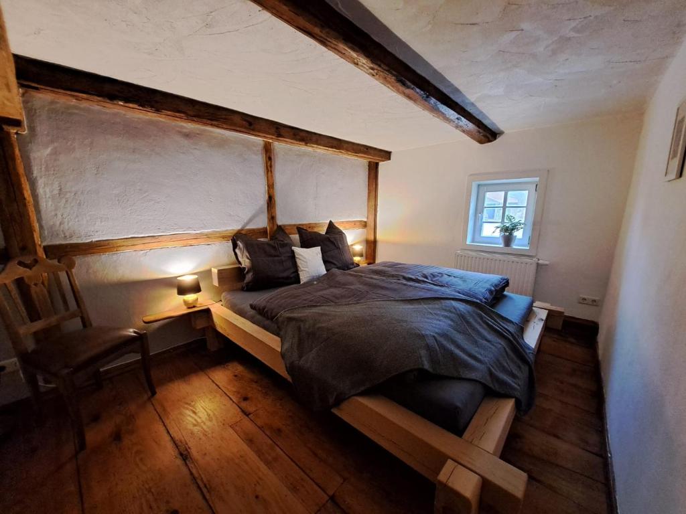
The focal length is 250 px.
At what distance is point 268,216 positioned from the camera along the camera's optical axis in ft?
8.86

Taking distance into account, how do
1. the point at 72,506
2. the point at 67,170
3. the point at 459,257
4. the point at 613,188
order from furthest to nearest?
the point at 459,257 → the point at 613,188 → the point at 67,170 → the point at 72,506

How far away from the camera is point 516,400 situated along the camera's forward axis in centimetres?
119

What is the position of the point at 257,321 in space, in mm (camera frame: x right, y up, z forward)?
(-606, -458, 1798)

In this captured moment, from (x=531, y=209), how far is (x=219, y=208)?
10.6ft

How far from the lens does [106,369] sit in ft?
6.05

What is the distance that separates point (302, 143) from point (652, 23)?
2354 millimetres

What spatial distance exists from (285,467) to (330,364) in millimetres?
536

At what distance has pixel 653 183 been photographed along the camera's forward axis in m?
1.46

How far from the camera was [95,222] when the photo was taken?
1749mm

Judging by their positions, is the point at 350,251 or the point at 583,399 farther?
the point at 350,251

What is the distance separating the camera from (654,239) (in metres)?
1.25

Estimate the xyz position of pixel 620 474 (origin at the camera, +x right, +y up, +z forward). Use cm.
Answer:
(116, -91, 106)

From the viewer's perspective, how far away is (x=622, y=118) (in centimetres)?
218

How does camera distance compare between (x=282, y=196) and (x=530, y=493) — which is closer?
(x=530, y=493)

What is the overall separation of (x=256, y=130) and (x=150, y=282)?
1553 mm

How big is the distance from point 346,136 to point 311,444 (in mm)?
2784

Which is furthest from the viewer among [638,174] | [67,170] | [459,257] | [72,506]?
[459,257]

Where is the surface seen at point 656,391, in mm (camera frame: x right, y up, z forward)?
(1100, -471, 889)

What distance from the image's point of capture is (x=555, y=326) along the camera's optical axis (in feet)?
7.05

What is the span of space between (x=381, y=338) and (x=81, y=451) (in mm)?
1628

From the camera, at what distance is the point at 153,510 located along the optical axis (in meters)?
1.04

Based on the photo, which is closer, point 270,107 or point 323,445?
point 323,445
